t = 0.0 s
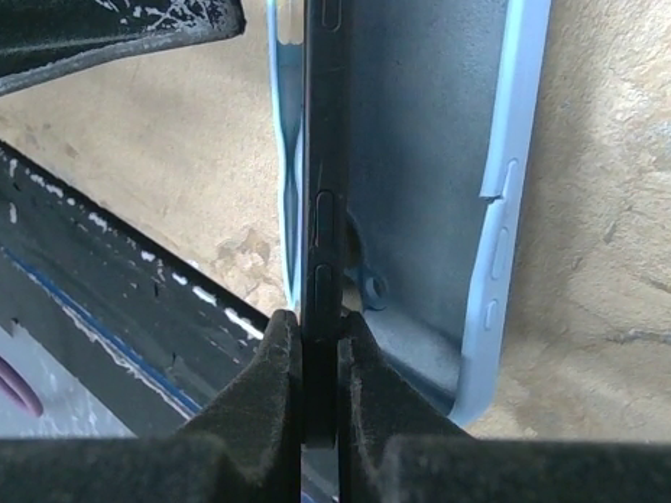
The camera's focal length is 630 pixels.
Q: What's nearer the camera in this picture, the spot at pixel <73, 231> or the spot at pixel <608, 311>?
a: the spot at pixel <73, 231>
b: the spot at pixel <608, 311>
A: b
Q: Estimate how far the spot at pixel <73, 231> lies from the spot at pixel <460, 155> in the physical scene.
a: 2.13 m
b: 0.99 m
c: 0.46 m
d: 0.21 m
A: d
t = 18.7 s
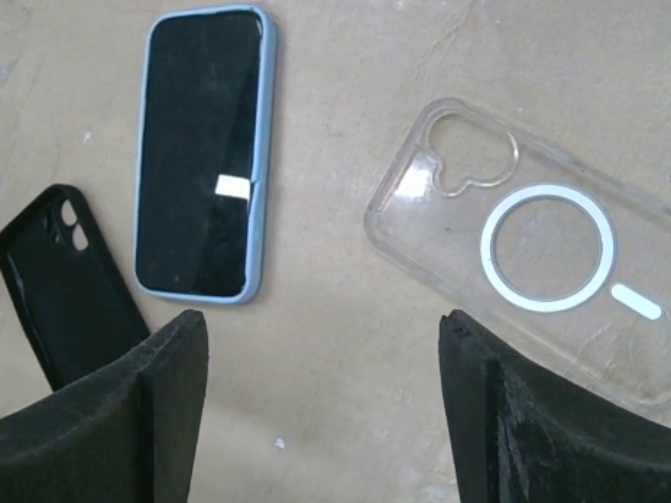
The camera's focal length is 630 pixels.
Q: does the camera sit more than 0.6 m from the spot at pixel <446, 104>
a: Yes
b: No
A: b
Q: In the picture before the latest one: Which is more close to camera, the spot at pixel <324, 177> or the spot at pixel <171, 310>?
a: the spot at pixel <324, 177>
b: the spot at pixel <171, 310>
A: a
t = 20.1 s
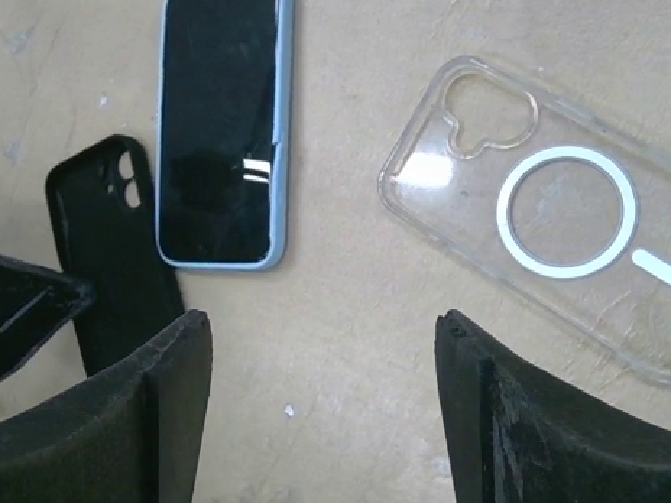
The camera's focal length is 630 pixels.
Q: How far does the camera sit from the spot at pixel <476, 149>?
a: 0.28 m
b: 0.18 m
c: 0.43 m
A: a
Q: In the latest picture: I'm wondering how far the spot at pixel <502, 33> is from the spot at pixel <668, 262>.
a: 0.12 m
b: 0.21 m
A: a
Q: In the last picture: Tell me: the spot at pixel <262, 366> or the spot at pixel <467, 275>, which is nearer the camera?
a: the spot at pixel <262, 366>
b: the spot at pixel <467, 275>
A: b
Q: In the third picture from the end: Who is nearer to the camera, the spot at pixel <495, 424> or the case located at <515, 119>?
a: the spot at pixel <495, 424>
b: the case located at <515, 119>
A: b
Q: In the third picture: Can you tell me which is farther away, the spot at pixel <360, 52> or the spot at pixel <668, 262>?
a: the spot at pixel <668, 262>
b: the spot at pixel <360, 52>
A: b
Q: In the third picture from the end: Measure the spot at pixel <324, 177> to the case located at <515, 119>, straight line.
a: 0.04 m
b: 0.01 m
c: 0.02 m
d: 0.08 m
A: a
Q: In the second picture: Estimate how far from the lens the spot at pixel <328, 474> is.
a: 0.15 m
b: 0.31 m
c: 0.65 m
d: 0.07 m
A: b
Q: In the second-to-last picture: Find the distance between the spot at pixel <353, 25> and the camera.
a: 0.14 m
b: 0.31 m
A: b
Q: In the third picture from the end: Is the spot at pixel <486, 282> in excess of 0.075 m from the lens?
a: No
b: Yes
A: b
